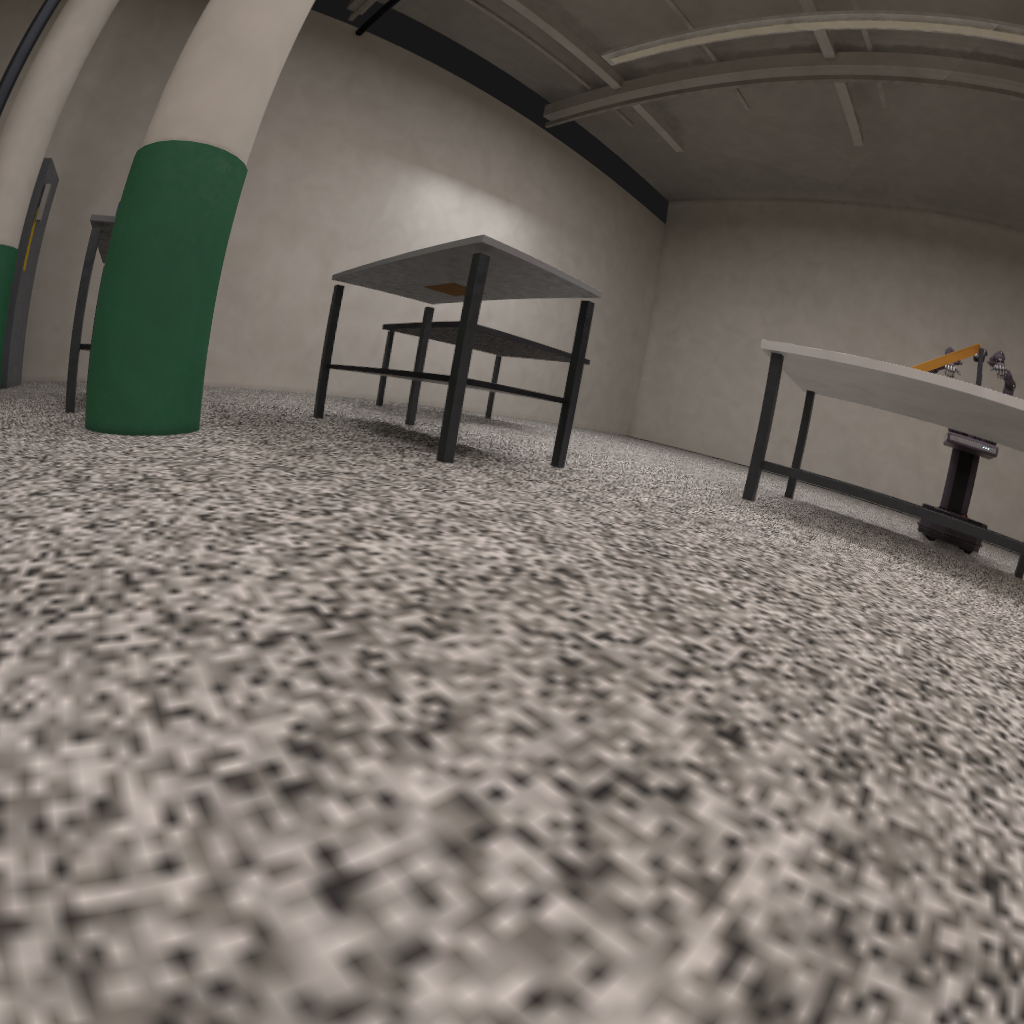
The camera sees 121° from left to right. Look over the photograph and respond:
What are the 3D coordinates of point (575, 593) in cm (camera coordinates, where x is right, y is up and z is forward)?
(9.2, -11.8, 68.9)

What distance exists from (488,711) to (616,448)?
4.234 metres

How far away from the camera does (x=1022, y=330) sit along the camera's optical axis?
416.3 centimetres

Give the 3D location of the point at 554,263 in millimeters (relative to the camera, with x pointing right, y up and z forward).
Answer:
(680, 3978, 7014)

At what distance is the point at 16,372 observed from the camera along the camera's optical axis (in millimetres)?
2264

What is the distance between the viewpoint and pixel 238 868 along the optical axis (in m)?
0.181

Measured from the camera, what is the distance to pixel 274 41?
3.309 feet

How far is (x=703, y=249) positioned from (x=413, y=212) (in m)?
6.197

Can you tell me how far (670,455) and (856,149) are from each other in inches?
233.90

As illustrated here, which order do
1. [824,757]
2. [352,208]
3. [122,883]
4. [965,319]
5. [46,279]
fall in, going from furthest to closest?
1. [965,319]
2. [352,208]
3. [46,279]
4. [824,757]
5. [122,883]

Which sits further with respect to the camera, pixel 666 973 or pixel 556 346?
pixel 556 346

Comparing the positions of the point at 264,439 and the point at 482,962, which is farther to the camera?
the point at 264,439

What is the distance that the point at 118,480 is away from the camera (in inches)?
29.97

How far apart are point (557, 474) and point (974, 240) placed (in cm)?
913.7

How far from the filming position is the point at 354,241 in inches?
188.68

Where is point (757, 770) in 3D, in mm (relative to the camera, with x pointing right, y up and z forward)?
(211, -222, 337)

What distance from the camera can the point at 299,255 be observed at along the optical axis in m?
4.419

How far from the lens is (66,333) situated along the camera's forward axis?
2953 mm

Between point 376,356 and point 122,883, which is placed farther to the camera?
point 376,356

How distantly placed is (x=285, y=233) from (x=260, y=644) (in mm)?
5403

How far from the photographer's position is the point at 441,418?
408.4cm

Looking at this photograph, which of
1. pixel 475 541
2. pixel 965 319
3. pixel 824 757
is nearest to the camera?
pixel 824 757

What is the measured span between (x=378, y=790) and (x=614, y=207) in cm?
953.1
